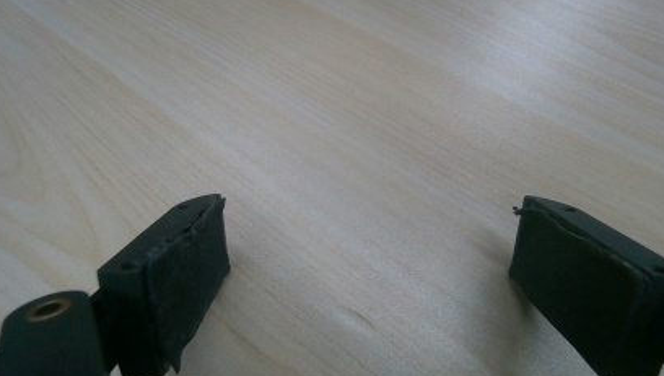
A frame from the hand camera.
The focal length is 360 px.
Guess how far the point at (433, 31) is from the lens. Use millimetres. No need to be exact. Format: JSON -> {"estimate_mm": 151}
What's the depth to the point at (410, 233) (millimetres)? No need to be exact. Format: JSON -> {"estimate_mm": 108}
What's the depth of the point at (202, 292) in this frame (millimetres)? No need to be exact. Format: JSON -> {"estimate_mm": 77}
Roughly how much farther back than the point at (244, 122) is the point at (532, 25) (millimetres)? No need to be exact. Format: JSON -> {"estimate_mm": 23}
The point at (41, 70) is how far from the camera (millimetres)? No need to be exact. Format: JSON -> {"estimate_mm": 142}
